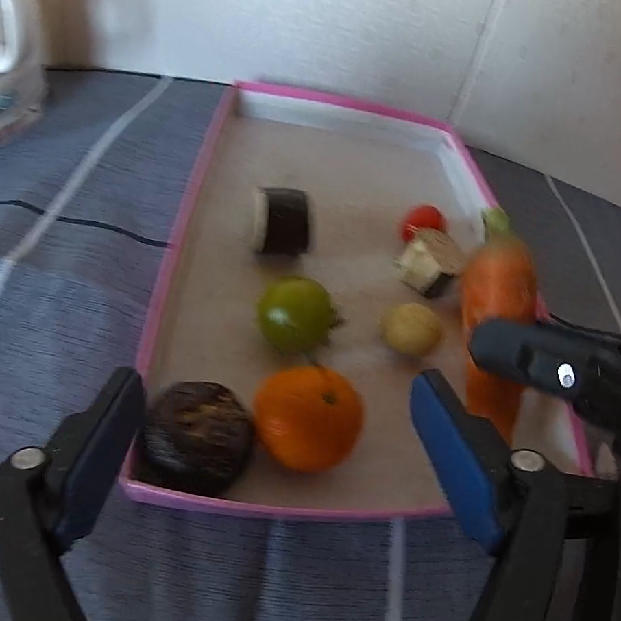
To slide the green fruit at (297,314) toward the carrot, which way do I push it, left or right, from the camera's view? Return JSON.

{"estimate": "right"}

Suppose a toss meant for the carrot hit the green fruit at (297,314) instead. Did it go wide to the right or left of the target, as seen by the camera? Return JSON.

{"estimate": "left"}

